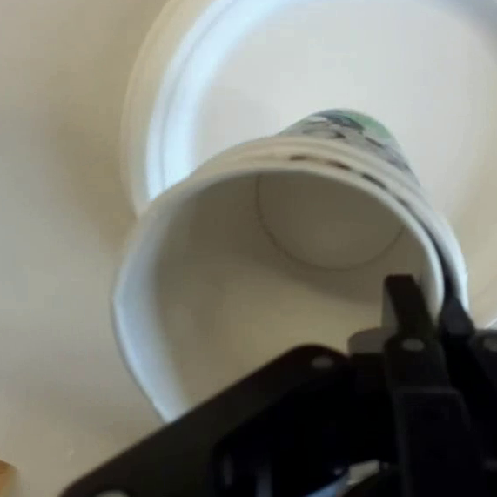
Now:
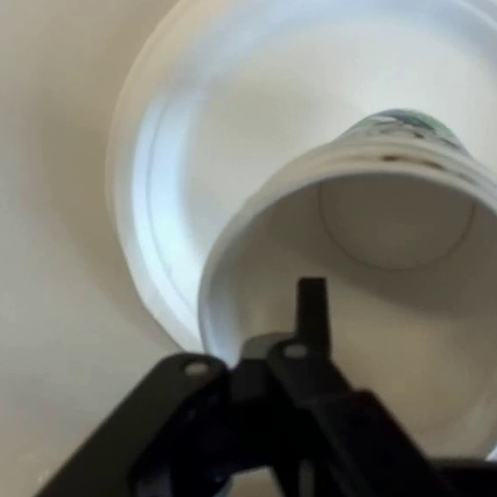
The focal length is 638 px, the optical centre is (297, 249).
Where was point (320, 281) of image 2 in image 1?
moved
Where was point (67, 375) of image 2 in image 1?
[90, 351]
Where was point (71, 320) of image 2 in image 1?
[91, 299]
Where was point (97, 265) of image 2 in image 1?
[113, 245]
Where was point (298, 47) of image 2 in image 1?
[296, 25]
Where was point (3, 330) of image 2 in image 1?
[26, 311]
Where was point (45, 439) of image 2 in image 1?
[72, 414]
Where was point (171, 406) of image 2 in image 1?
on the gripper
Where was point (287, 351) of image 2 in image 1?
on the gripper
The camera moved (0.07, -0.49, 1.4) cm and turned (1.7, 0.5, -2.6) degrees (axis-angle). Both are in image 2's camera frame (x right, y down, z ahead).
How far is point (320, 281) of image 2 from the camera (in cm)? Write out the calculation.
Match in image 1: it moved, so can't triangulate
Estimated depth: about 16.0 cm
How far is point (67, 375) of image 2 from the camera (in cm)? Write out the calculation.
Match in image 1: (90, 351)
Lens distortion: small
Without the rotation = (90, 351) rotated by (-1.7, -0.5, 2.6) degrees = (78, 361)
Disparity in y = 361 - 375 = -14 px
Pixels from centre = 361 - 249 = 112 px
Depth = (focal length * move down - pixels from centre * move ahead) / disparity = (638 * (-0.49) - 112 * 1.4) / (-14) = (-312.62 - 156.8) / (-14) = -469.42 / (-14) = 33.5 cm
